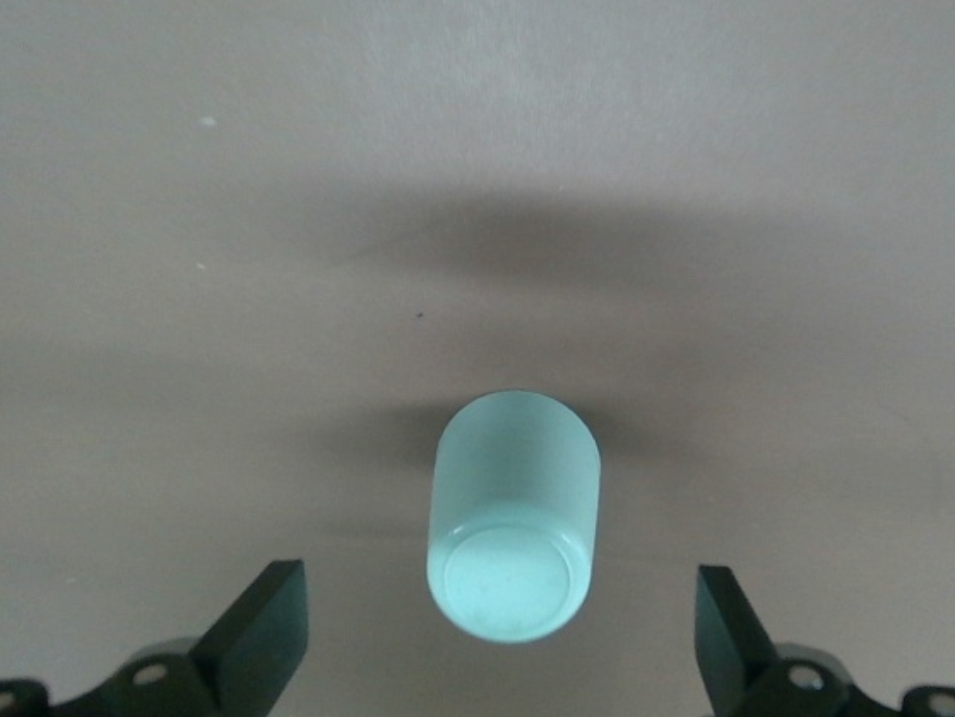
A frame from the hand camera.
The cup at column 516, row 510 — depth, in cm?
21.8 centimeters
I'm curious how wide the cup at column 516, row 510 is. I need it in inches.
2.4 inches
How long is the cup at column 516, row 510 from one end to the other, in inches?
4.0 inches
